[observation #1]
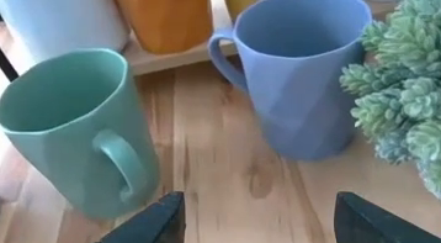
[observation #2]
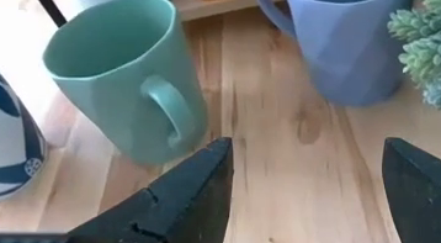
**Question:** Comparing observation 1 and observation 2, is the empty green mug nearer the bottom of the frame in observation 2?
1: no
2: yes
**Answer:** 1

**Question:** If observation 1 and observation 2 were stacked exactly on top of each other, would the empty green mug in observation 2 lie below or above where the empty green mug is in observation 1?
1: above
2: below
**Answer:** 1

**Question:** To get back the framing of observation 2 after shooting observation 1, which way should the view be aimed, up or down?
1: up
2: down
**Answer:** 2

